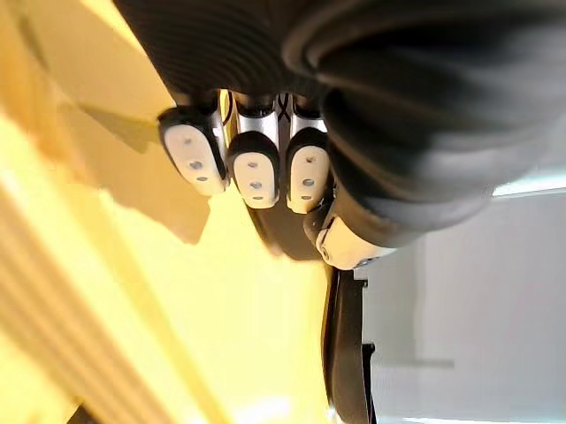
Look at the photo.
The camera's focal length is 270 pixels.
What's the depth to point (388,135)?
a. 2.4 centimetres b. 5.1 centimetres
b.
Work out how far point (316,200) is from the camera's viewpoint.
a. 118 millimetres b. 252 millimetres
a.
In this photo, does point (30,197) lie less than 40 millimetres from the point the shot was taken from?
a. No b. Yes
a.
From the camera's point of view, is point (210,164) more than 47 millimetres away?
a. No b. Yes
b.
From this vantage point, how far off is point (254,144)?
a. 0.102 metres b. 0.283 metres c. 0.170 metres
a.
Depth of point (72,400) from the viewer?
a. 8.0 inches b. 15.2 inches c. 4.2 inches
c.
